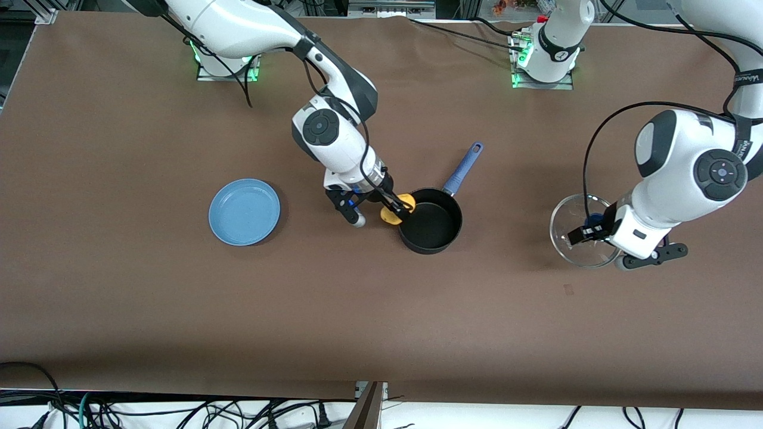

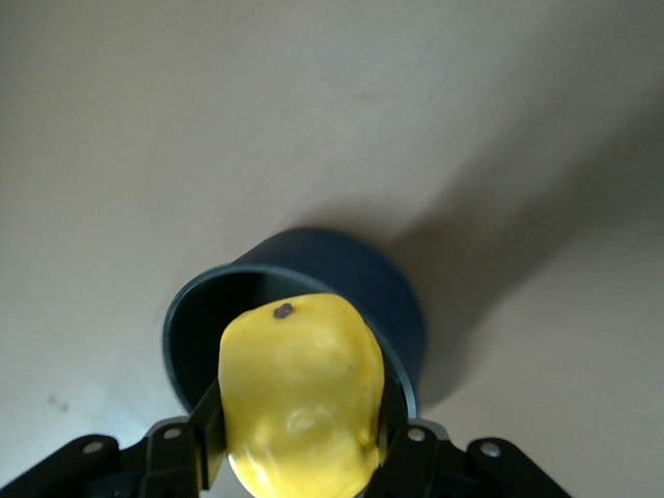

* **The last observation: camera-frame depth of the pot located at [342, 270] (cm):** 24
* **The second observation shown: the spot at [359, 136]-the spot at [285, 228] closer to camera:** spot at [359, 136]
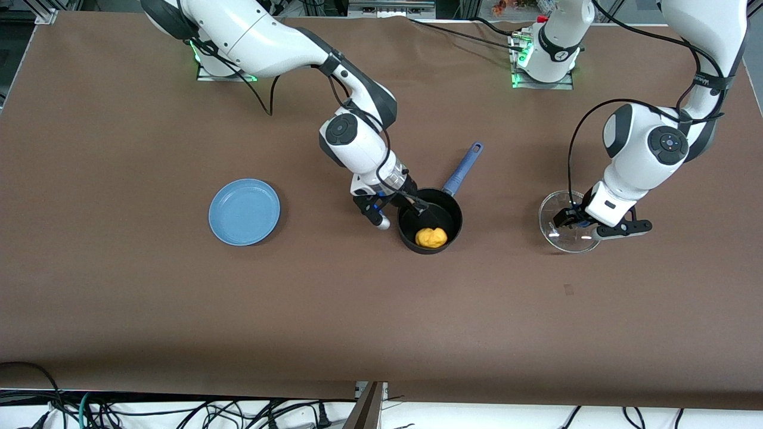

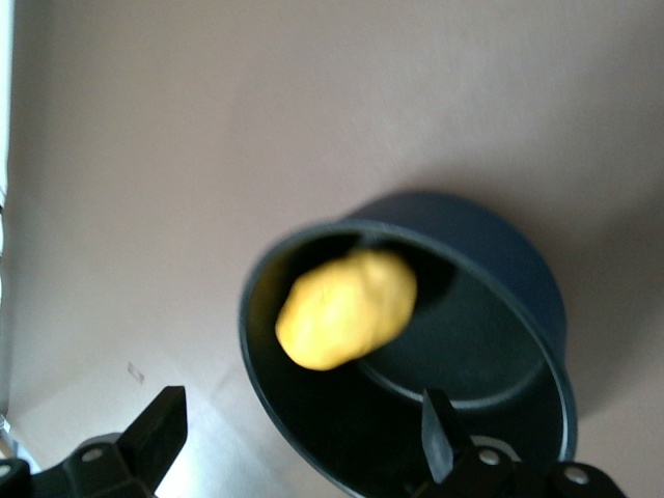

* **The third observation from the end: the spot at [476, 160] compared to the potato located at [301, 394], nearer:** potato located at [301, 394]
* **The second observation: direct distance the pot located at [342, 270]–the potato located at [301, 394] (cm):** 12
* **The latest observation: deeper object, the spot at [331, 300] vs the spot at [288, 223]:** spot at [288, 223]
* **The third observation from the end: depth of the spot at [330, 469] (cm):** 13
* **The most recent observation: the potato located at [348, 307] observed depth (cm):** 21
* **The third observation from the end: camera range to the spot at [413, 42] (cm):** 23
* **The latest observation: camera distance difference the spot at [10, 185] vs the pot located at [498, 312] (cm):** 30
